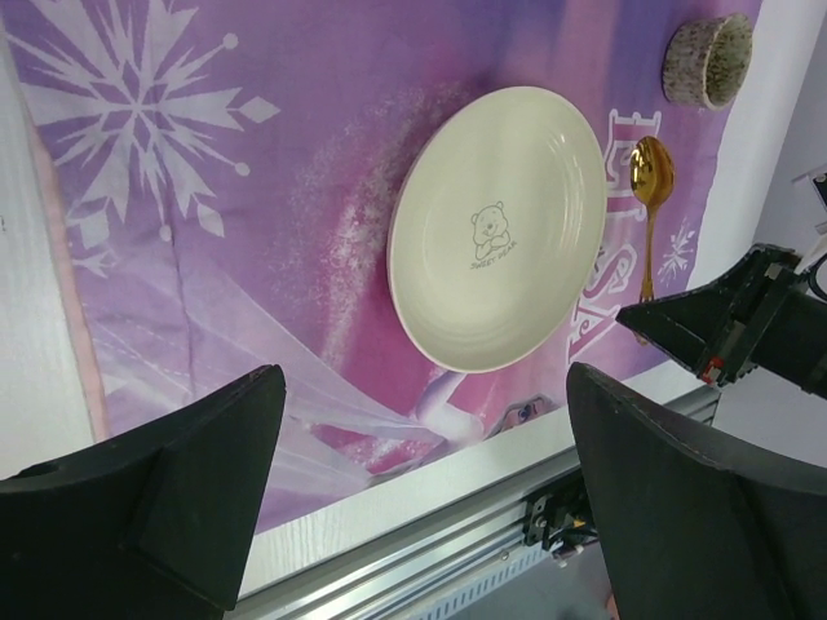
Is the gripper to the left of the plate at (502, 233) in the image?
A) Yes
B) No
Answer: A)
Determine the axial distance between the fingertips and the plate at (502, 233).
A) 112 millimetres
B) 204 millimetres
C) 369 millimetres
Answer: B)
